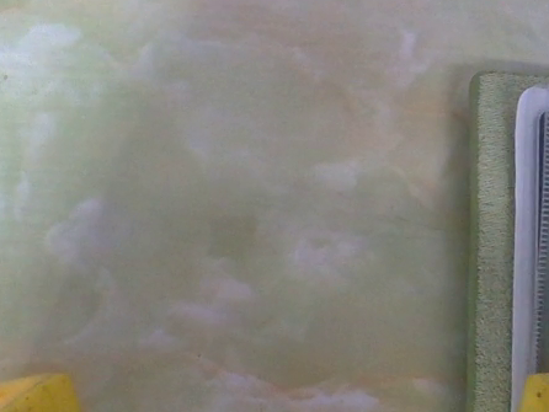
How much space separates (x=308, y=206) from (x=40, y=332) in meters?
0.060

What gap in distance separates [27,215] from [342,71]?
74 mm

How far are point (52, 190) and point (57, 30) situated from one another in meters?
0.034

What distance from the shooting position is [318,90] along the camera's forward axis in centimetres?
10.9

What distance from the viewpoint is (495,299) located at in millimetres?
106

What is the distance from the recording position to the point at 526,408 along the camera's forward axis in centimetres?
8.9

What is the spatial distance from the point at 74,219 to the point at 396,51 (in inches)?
3.17

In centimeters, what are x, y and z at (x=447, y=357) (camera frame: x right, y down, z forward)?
(3.8, 3.3, 10.4)

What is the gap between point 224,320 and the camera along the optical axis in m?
0.100

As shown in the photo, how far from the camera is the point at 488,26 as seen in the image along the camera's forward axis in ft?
0.382

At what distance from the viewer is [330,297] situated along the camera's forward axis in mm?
103

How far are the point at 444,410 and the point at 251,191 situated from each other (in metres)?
0.063

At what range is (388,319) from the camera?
0.104 meters

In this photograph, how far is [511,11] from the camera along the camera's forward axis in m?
0.118

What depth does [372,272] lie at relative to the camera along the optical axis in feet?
0.344

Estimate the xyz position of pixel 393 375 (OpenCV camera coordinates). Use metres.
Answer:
(0.026, 0.037, 0.102)

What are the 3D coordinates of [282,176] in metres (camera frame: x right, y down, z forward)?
(0.002, -0.006, 0.105)

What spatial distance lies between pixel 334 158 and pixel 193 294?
4.2 centimetres
